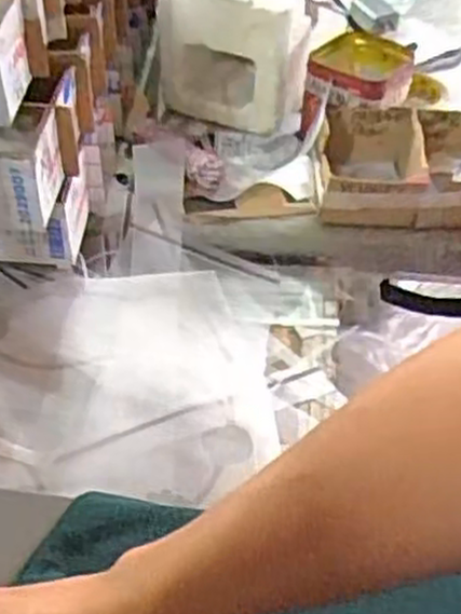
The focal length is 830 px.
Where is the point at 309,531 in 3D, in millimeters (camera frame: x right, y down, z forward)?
(33, 96, 356)

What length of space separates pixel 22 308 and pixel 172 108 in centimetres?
32.3

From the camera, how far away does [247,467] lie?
2.234ft

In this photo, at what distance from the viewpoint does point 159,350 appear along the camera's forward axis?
739 millimetres

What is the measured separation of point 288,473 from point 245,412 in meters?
0.343

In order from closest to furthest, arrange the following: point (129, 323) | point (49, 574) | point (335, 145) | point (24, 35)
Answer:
point (49, 574) → point (24, 35) → point (129, 323) → point (335, 145)

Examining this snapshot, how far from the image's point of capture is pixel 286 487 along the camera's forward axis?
367 millimetres

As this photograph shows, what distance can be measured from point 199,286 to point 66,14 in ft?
0.901

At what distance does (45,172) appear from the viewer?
0.680 m

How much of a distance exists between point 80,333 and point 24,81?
22.2cm

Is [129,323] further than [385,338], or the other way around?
[385,338]

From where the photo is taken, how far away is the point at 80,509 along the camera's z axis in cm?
49.1

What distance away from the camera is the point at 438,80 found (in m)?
1.011

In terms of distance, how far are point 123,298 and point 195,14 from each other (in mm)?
308

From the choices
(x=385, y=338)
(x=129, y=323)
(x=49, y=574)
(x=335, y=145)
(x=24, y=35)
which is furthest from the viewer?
(x=385, y=338)

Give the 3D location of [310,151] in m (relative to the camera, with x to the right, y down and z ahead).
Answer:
(0.077, -0.152, 0.849)

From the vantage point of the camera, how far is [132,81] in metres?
0.945

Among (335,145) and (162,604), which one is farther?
(335,145)

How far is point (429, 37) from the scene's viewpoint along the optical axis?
1.068 m

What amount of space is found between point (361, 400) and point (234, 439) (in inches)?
13.22

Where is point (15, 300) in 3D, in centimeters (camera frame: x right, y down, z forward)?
(-20.6, -0.6, 78.3)

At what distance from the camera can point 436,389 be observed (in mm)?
347
